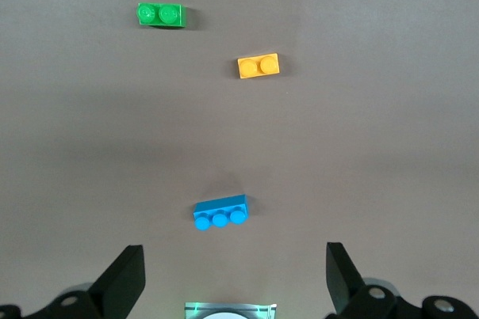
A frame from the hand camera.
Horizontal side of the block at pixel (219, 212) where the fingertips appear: right
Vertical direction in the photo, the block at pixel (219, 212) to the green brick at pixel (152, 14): up.
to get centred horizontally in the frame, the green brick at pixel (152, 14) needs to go right.
